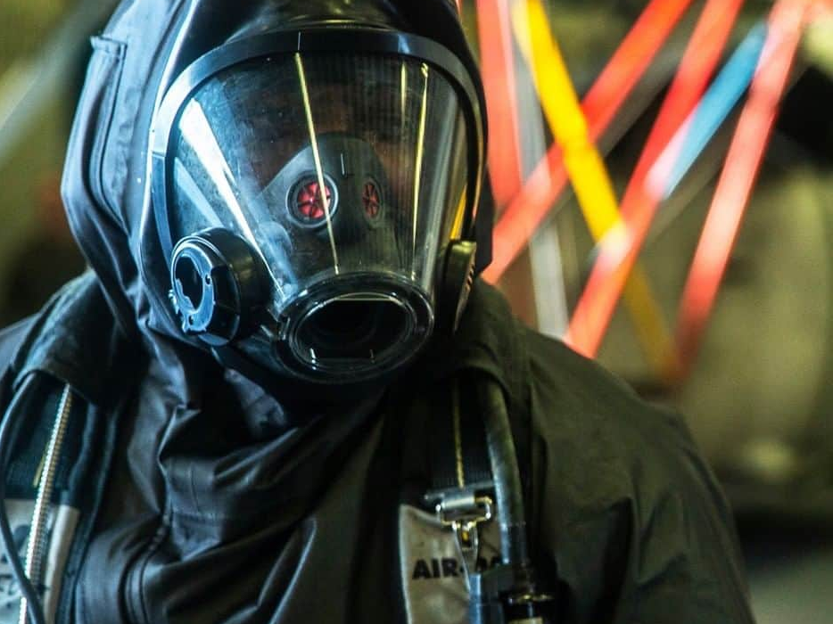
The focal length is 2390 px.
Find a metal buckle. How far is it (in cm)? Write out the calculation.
Position in the image: (463, 517)
Edges: (458, 488), (467, 581)
Size in pixels = sqrt((467 - 458)^2 + (581 - 488)^2) = 93 px
Actual size: about 5.6 cm
Depth = focal length * actual size / size in pixels = 2390 * 5.6 / 93 = 143.9 cm
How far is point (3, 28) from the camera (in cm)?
523.2
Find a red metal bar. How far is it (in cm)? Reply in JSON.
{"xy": [686, 86], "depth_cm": 381.8}
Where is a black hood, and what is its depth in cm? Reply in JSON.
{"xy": [209, 17], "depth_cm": 144.8}
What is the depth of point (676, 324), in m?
4.233
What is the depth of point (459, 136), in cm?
146.7
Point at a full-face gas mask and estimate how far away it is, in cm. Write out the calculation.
Position in the image: (317, 198)
Edges: (292, 377), (341, 28)
Size in pixels = sqrt((341 - 292)^2 + (377 - 28)^2) = 352 px
Actual size: about 20.8 cm
Depth = focal length * actual size / size in pixels = 2390 * 20.8 / 352 = 141.2 cm
